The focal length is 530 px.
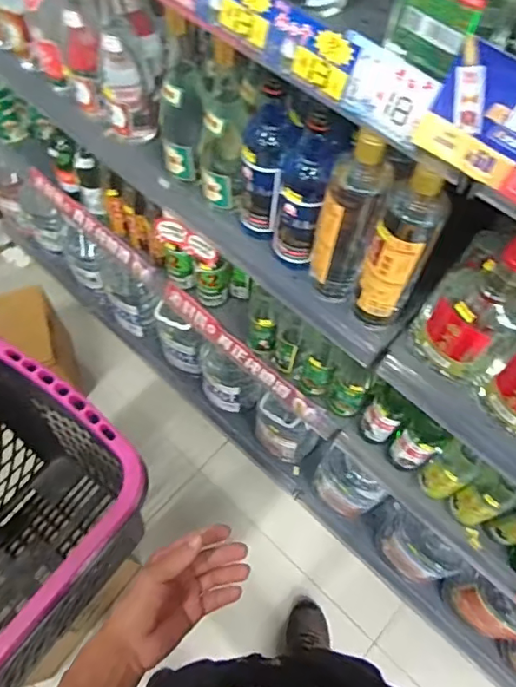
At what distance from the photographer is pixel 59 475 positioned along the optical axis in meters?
1.13

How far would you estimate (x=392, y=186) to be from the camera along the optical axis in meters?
0.55

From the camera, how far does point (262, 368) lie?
1.04 metres

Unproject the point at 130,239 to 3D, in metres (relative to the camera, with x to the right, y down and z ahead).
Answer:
(-0.270, -0.221, 1.130)

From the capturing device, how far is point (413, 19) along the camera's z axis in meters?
0.38

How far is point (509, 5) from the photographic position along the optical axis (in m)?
0.35

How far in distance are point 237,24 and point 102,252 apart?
89.7cm

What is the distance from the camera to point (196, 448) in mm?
1506

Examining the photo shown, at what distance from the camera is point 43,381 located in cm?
76.8

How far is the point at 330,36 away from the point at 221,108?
0.882ft

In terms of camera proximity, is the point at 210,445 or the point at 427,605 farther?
the point at 210,445

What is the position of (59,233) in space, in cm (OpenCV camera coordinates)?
(-50.3, -27.8, 134.6)

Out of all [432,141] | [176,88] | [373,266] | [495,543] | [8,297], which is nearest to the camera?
[432,141]

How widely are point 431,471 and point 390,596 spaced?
0.64m

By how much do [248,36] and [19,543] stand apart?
102.8 cm

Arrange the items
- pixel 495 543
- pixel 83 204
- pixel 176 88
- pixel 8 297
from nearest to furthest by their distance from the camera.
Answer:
pixel 176 88
pixel 495 543
pixel 83 204
pixel 8 297

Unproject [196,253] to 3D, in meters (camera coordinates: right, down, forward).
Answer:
(-0.110, -0.161, 0.954)

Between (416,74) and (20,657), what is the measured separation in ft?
3.15

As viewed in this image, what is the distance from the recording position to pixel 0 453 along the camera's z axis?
994mm

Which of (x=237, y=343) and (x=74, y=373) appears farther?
(x=74, y=373)

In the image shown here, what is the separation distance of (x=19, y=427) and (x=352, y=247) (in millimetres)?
735

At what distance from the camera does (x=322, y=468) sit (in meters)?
1.18

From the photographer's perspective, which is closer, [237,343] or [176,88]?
[176,88]
